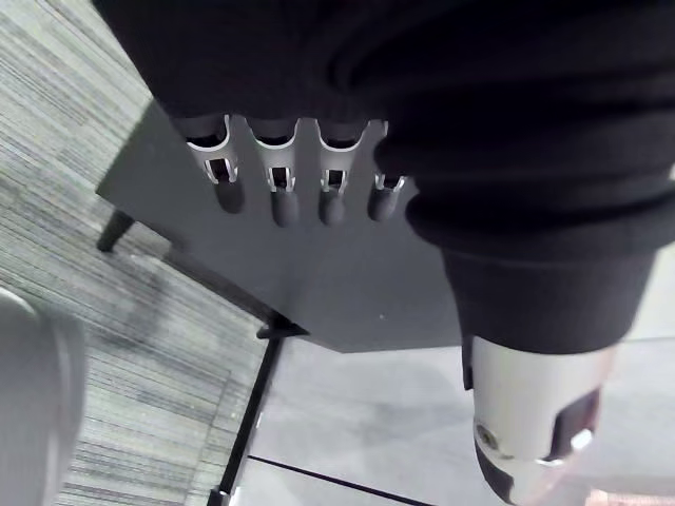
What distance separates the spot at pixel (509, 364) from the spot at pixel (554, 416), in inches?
Best guess: 1.3 inches.
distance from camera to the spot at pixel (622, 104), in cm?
I'd estimate 4.5 centimetres.
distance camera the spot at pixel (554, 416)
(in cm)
Approximately 10.0 centimetres.
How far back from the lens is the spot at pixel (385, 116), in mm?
65 millimetres or so.
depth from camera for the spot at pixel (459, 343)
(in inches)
Close to 20.2 inches.
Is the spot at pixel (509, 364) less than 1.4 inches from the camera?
no
